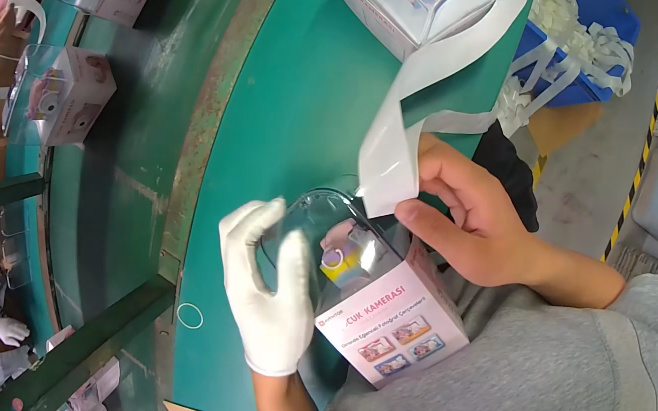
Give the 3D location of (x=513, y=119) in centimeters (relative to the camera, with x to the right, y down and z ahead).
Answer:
(64.5, -31.0, 92.1)

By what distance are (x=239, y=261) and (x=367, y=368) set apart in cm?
14.2

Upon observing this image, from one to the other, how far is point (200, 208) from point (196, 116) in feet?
0.407

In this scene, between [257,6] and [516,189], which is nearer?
[257,6]

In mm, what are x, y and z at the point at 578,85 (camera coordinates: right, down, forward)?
(705, -350, 618)

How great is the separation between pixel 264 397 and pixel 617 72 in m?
1.169

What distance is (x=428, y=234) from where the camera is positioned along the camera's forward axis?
0.196 m

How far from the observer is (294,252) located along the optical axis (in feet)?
0.737

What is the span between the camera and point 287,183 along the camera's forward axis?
370 mm

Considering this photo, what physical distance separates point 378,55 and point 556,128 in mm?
1072

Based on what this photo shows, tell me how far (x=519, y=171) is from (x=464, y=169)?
1.030ft

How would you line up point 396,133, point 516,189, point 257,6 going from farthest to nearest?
point 516,189, point 257,6, point 396,133

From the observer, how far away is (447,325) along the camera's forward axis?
0.722 feet

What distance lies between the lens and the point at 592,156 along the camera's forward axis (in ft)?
3.139

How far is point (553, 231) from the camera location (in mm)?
1050

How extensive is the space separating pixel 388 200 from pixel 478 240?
6.6cm

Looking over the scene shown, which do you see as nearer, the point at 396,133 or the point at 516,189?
the point at 396,133

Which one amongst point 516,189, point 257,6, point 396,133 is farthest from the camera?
point 516,189

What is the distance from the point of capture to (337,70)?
1.098ft

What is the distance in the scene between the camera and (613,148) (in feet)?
3.043

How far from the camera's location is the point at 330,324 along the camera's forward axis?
241mm

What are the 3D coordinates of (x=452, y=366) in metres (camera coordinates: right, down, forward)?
(0.091, 0.126, 0.201)
